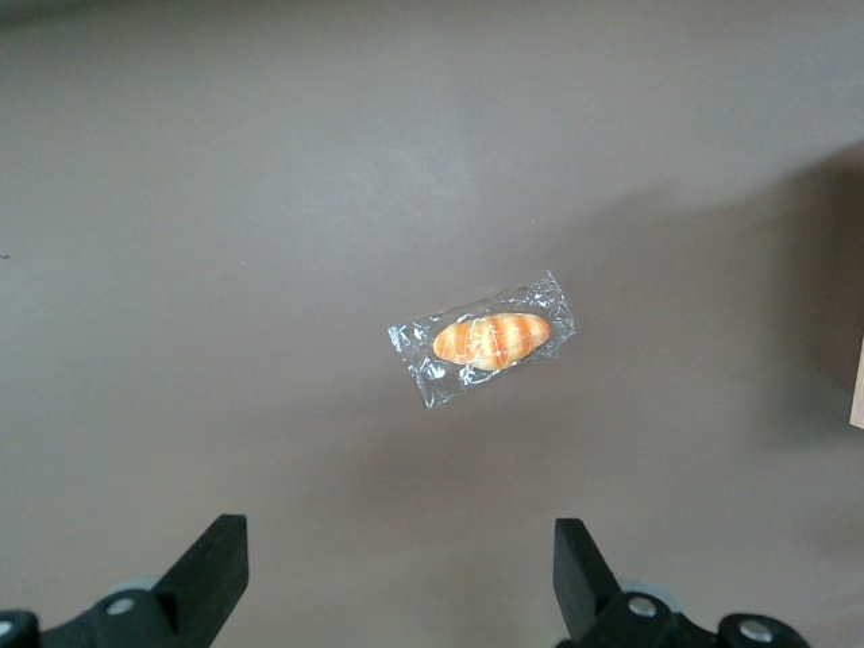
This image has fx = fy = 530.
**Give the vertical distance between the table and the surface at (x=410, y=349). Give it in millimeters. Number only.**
0

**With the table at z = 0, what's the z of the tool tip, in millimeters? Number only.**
465

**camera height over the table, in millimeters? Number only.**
621

